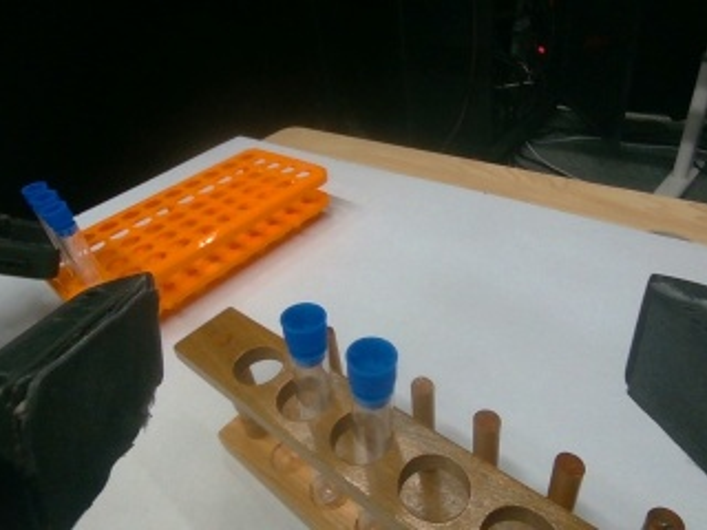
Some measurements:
Q1. what length is the blue cap @ [372, 352]
A1. 2.1 centimetres or so.

Q2. How far off is the orange rack from whoever took this picture?
A2. Depth: 39.9 centimetres.

Q3. For the blue cap @ [372, 352], is its width over 3 centimetres? (Y/N)
A3. N

